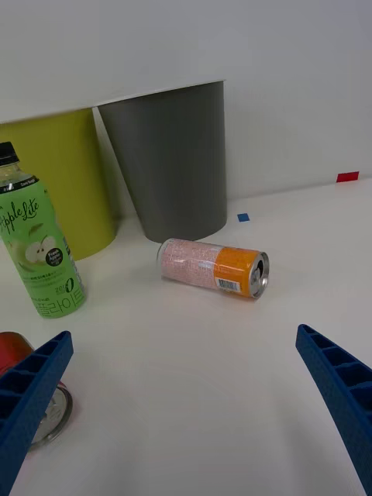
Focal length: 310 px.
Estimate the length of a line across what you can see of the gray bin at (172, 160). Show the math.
Actual size: about 16.3 cm
Edge pixels: (124, 176), (224, 156)
Apparent size = sqrt((224 - 124)^2 + (176 - 156)^2) = 102 px
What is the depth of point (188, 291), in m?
0.380
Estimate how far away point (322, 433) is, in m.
0.204
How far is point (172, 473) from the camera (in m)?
0.198
